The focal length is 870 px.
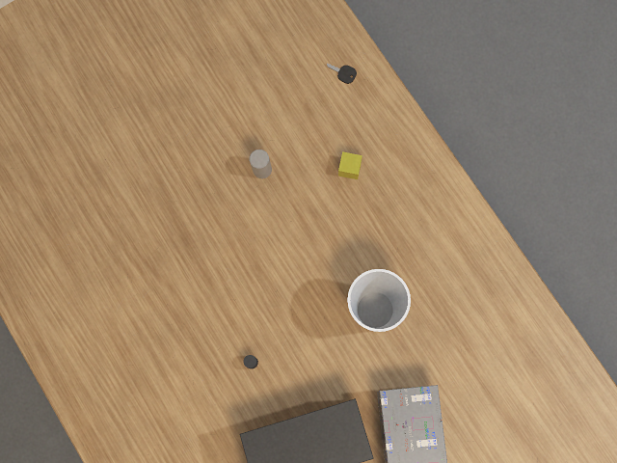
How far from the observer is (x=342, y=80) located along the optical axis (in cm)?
117.8

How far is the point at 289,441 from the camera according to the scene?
1004mm

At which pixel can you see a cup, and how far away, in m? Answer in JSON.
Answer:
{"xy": [379, 300], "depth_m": 1.116}

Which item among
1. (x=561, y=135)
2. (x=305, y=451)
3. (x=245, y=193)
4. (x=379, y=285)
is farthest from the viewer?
(x=561, y=135)

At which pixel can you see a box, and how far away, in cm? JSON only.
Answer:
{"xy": [311, 438], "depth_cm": 100.4}

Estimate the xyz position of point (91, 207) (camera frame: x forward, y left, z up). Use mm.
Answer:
(1156, 289, 31)

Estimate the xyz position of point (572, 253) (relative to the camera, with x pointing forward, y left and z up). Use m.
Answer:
(2.010, -0.611, -0.050)

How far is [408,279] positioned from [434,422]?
19.4 centimetres

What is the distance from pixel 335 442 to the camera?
100.2 centimetres

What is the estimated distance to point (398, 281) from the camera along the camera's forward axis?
40.27 inches

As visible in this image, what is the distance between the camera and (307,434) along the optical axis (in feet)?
3.297

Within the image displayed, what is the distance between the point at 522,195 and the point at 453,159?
0.939 metres

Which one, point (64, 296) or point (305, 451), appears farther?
point (64, 296)

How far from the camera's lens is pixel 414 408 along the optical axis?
1.024 meters

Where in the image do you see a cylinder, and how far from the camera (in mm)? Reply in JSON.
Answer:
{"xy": [260, 163], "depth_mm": 1107}

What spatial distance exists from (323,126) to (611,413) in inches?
20.48

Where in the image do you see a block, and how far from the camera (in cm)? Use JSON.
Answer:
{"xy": [350, 165], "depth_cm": 113.0}

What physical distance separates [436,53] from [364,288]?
1.177 m

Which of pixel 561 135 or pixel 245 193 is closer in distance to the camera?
pixel 245 193

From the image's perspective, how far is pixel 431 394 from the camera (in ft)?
3.367

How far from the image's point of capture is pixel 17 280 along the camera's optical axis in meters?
1.139
